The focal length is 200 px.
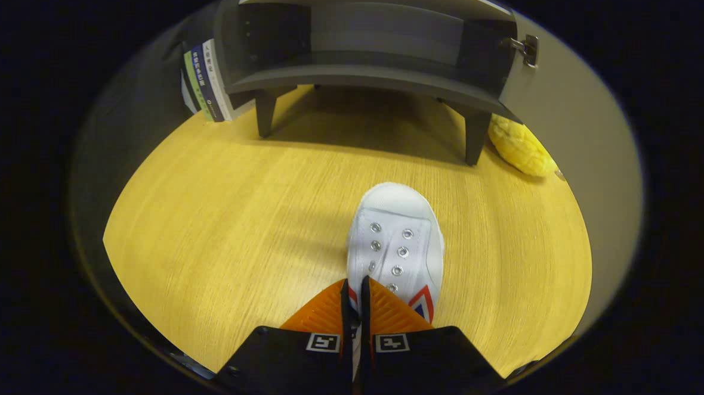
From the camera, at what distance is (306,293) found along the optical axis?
0.149 m

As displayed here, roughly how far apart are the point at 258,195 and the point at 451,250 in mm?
229

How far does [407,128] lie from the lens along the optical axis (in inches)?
12.07

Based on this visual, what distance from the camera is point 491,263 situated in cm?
15.3

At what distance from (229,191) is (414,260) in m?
0.242

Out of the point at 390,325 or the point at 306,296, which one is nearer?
the point at 390,325

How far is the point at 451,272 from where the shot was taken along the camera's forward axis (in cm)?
15.2

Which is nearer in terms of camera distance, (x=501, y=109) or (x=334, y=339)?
(x=334, y=339)

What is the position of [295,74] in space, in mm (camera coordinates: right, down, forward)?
(-66, -162, 175)

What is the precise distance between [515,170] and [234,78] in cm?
46.3

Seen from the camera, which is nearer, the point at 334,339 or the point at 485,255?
the point at 334,339

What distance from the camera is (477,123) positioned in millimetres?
198

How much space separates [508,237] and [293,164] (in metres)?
0.293

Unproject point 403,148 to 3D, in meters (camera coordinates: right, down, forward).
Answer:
(0.074, -0.082, 0.270)

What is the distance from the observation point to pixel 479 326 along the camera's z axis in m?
0.110

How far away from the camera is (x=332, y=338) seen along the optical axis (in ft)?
0.204

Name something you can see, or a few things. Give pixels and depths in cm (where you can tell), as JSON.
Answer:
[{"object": "white shoe", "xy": [398, 239], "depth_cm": 14.1}, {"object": "opened door", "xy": [570, 114]}, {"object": "open shoe cabinet", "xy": [367, 71], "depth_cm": 17.4}, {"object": "wooden tabletop", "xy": [224, 221], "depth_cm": 19.9}]

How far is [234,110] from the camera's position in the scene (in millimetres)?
345
